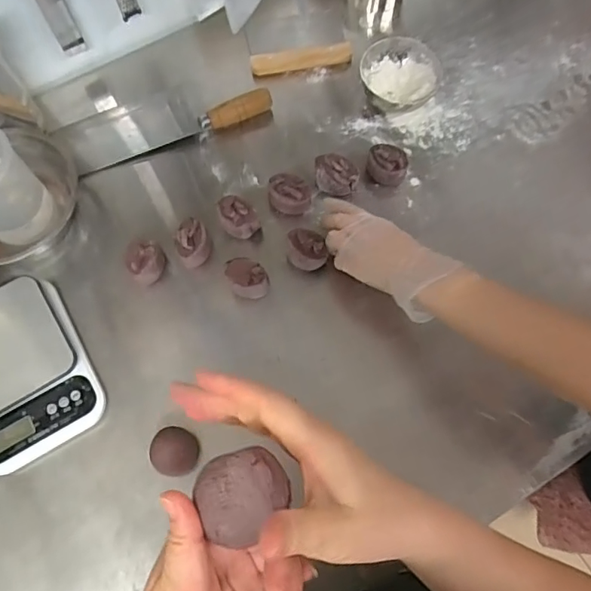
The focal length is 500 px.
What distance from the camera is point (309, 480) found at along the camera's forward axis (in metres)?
0.263

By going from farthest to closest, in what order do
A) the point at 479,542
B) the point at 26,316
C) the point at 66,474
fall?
the point at 26,316
the point at 66,474
the point at 479,542

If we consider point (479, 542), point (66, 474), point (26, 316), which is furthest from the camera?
point (26, 316)

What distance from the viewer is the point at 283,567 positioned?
0.902ft

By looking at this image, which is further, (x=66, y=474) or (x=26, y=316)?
(x=26, y=316)

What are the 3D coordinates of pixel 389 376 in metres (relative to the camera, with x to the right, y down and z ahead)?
(0.117, 0.101, 0.625)

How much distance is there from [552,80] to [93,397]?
753 mm

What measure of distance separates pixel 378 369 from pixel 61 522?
15.68 inches

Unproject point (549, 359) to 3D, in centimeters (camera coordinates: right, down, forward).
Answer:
(20.2, 5.1, 40.0)

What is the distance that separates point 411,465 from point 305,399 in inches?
5.91

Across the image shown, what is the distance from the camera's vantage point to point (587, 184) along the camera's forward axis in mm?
662

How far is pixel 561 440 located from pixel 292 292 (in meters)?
0.357

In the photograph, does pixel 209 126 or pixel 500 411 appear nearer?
pixel 500 411

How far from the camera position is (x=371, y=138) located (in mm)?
706

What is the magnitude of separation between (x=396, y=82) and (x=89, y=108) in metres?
0.478

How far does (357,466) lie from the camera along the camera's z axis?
0.890 ft

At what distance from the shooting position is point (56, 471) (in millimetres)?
562

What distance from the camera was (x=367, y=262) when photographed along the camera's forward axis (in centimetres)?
54.4

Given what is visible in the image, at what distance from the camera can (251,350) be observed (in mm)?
620

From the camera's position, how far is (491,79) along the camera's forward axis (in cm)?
73.0

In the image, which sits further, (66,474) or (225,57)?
(225,57)

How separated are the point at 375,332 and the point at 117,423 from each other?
0.328 metres

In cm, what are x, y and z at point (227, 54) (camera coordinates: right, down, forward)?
(-10.8, -38.1, 79.4)
